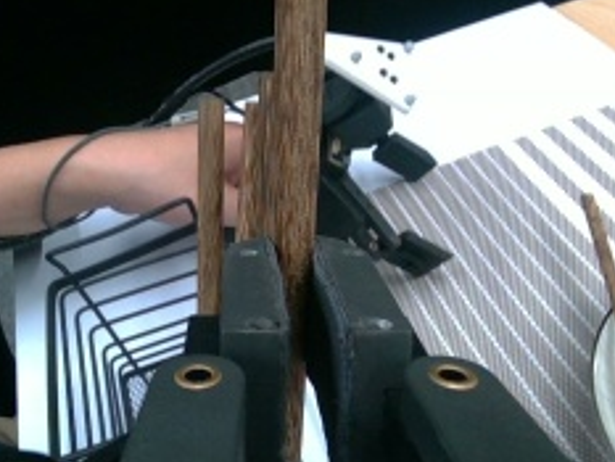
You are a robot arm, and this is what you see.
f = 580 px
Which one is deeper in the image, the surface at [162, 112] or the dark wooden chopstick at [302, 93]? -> the surface at [162, 112]
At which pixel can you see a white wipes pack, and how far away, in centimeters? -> white wipes pack not visible
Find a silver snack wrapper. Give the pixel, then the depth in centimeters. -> not in view
